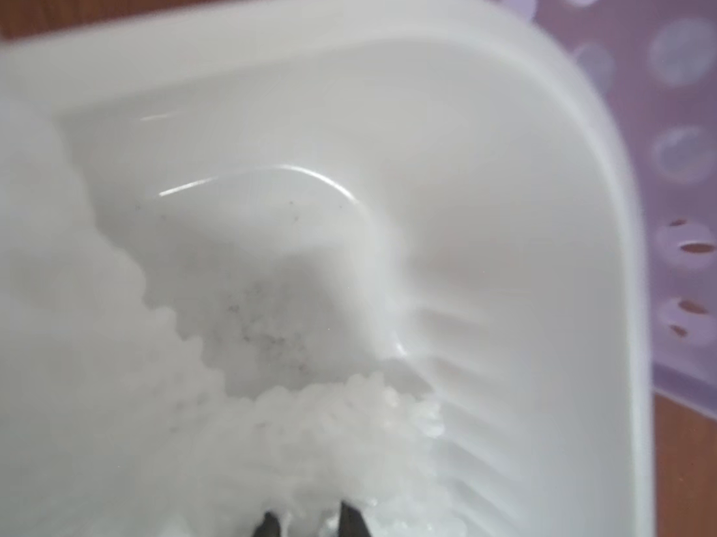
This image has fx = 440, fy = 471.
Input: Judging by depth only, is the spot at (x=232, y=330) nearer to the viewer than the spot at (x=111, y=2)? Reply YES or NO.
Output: NO.
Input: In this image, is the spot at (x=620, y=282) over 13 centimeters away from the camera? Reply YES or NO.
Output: NO.
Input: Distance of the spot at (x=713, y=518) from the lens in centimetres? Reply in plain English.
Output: From the lens, the spot at (x=713, y=518) is about 28.6 centimeters away.
